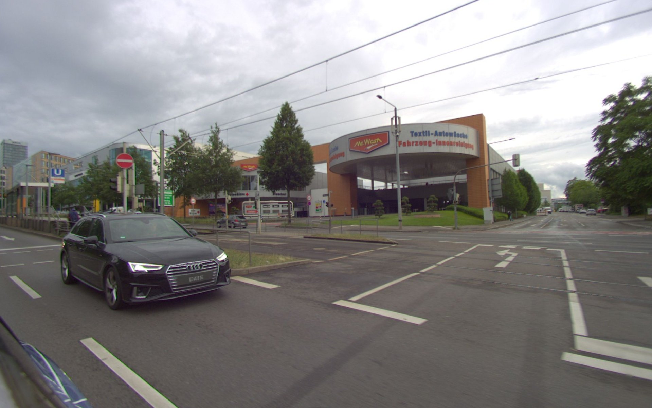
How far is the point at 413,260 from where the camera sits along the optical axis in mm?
10494

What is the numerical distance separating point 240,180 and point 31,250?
121 feet

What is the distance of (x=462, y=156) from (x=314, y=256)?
55.5 m

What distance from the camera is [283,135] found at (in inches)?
1522

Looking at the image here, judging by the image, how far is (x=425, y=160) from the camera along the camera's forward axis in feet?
206

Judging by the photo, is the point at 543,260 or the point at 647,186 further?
the point at 647,186

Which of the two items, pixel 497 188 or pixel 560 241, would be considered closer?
pixel 560 241

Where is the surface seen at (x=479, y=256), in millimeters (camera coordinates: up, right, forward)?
(-1785, 5433, 11593)

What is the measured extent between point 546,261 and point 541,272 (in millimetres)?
2078

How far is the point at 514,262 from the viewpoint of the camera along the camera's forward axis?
10099 mm

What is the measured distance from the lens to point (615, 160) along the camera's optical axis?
124ft

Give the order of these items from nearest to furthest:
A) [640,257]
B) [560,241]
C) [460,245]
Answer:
[640,257], [460,245], [560,241]

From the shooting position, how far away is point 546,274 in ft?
26.8

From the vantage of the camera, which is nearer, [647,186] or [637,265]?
[637,265]

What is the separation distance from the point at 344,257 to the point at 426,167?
2511 inches

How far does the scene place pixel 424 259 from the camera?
35.5 ft

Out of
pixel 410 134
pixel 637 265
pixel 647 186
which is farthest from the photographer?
pixel 410 134

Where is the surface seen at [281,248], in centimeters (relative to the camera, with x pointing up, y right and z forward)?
(-189, -169, 1450)

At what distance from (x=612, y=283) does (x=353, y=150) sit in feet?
179

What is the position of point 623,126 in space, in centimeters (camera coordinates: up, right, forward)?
(728, 2979, 3336)

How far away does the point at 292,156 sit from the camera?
3769 centimetres

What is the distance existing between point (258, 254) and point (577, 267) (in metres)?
9.39

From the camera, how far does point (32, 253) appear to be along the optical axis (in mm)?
13177
